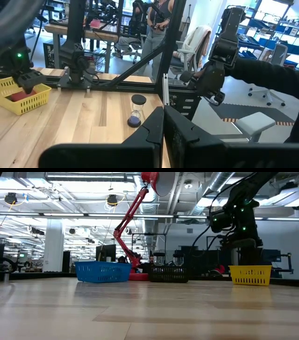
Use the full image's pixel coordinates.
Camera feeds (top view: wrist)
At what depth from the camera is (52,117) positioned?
1.510ft

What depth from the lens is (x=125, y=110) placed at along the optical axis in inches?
21.98

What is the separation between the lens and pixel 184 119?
8.1 centimetres

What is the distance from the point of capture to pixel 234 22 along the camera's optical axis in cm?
38.9

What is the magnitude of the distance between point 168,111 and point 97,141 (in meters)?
0.381

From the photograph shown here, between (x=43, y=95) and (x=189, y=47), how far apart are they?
221.7 cm

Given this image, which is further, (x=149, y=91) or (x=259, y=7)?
(x=259, y=7)

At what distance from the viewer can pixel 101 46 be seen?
11.045ft

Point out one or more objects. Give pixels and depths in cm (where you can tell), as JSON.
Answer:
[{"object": "standing person", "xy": [156, 28]}, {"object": "office chair", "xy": [185, 50], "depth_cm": 234.7}, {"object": "tabletop stand workbenches", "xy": [104, 36], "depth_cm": 176.7}]

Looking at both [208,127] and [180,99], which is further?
[208,127]

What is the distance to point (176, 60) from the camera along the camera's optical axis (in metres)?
2.422

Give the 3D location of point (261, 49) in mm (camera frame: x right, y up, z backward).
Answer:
(2925, 930, -3932)

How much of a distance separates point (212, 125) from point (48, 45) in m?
2.534

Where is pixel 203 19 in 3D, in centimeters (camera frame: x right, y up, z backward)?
(120.6, 150.9, -342.7)

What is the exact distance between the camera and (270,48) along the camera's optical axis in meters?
3.846

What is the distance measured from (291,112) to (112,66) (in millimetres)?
3381

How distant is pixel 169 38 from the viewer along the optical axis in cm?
60.9

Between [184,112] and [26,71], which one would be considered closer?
[26,71]
